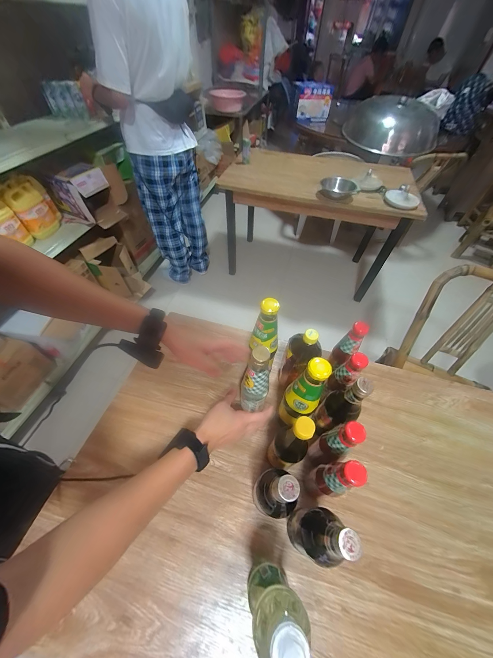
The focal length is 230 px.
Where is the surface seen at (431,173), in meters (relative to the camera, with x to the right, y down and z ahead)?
(1.373, -1.148, 1.729)

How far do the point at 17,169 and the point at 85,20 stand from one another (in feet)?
2.389

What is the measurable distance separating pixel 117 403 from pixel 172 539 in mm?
319

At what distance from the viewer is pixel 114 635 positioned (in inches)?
14.62

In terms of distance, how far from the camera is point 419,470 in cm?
52.1

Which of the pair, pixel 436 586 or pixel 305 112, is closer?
pixel 436 586

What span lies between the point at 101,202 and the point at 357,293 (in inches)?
70.69

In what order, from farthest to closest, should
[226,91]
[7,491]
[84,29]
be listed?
[226,91]
[84,29]
[7,491]

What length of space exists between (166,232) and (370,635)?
167.7 cm

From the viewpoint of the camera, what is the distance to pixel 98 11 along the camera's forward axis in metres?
0.761

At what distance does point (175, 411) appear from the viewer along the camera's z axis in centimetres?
59.1

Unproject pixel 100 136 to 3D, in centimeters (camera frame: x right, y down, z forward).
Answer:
(-78.7, -103.8, 126.2)

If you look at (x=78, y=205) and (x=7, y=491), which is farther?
(x=78, y=205)

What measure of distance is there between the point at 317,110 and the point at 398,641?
8.333 ft

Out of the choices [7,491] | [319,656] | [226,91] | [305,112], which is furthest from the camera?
[226,91]

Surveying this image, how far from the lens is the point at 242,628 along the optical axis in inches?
14.99

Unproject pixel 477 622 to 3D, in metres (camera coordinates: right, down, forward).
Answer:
(0.385, 0.490, 0.389)

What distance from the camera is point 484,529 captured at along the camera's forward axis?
0.461m

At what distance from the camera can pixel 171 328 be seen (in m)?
0.383

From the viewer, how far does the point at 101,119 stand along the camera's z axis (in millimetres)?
1216

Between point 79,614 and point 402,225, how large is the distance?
1784 mm

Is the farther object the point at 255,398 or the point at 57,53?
the point at 57,53

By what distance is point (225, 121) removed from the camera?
7.143ft
